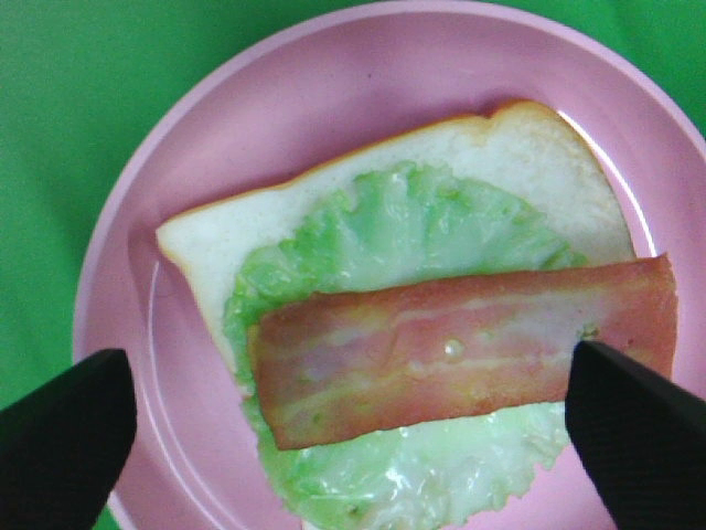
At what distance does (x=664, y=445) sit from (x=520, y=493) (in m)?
0.102

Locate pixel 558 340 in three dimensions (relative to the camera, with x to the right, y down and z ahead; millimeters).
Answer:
(63, 30, 167)

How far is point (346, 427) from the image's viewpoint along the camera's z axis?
162 millimetres

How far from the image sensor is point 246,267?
0.159 m

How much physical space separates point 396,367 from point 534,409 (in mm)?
48

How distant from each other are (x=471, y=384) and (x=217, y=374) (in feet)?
0.268

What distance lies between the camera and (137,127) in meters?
0.174

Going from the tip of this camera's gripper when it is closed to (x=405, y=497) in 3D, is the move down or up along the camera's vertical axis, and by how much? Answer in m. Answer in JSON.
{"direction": "down", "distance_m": 0.048}

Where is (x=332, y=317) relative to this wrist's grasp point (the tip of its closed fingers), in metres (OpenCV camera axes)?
(-0.005, -0.009, 0.038)

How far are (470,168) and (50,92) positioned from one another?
0.132 metres

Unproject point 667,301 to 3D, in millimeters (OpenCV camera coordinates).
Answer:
(96, 19, 166)

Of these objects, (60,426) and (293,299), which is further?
(293,299)

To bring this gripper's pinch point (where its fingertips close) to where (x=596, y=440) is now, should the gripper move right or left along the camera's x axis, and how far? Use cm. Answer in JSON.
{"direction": "right", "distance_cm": 4.9}

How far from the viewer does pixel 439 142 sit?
0.543ft

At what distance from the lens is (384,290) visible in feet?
0.534

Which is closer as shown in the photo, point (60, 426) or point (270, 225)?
point (60, 426)

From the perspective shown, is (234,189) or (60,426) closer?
(60,426)

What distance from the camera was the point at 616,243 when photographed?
0.567ft

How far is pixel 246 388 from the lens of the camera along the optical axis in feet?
0.527

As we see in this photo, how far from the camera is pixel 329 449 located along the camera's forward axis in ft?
0.539

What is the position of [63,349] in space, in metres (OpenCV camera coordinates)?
(-0.094, 0.035, 0.179)

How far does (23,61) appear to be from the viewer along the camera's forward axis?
0.168 metres

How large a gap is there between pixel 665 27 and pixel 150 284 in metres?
0.196

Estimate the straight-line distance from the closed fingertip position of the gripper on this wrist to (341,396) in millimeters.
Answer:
42

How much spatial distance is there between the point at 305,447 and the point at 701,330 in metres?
0.140
